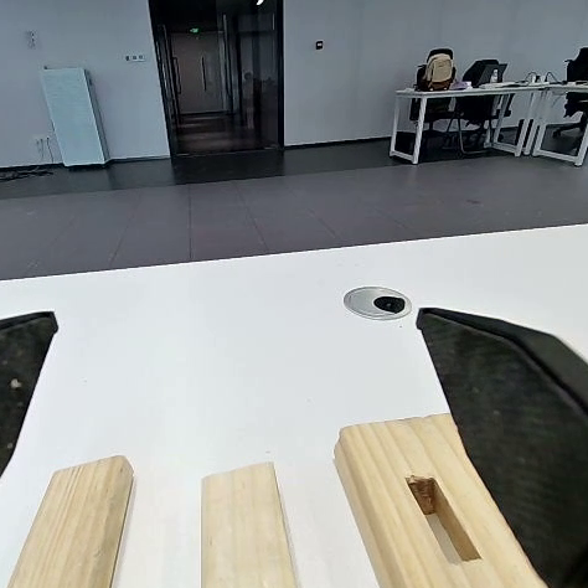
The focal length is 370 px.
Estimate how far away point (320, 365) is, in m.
0.297
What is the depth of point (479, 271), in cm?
43.0
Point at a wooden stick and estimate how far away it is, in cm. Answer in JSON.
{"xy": [68, 557], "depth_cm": 15.5}
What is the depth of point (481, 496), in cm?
16.9
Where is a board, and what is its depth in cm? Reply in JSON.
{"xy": [437, 536], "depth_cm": 16.5}
